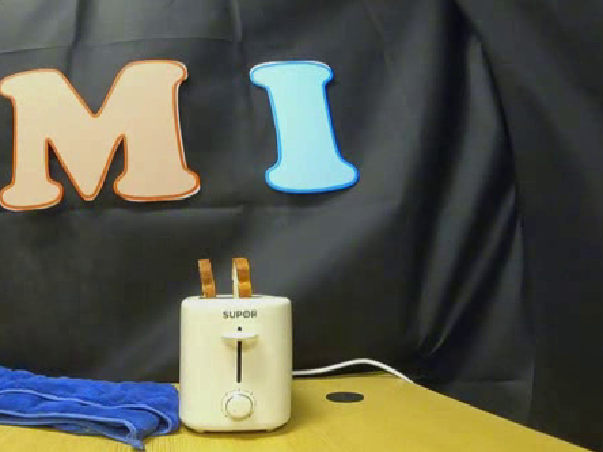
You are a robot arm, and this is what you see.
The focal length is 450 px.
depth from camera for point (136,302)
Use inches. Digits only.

27.8

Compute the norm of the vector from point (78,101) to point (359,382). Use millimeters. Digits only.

783

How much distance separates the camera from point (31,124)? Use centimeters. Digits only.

71.9

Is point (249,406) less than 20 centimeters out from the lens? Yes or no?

No.

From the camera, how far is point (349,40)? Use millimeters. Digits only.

921

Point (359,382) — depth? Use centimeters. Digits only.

68.0

